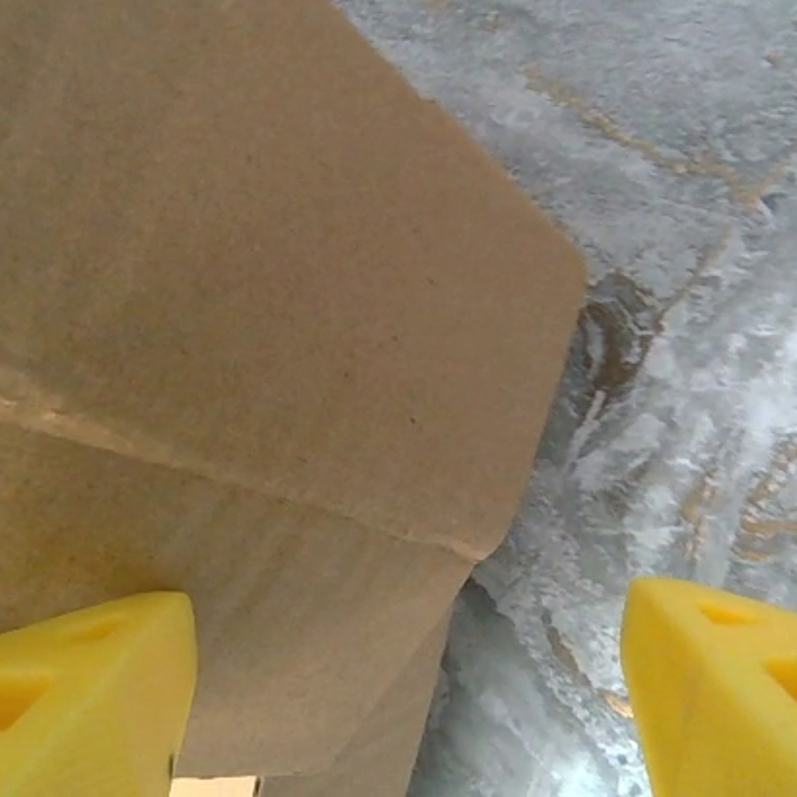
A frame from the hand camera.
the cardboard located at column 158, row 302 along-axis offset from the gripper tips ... 0.3 inches
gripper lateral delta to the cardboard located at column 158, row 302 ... left by 1.1 inches
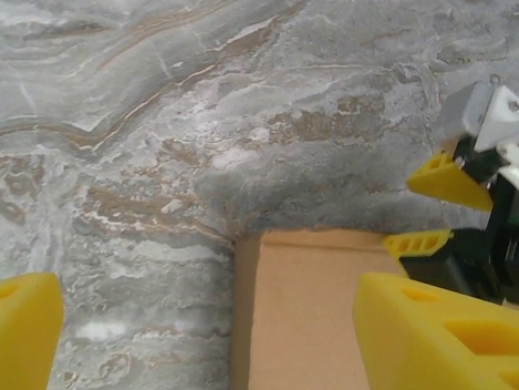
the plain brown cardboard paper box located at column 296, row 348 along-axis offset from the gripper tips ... 6.0 inches
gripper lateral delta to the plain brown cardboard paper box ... right by 2.7 inches
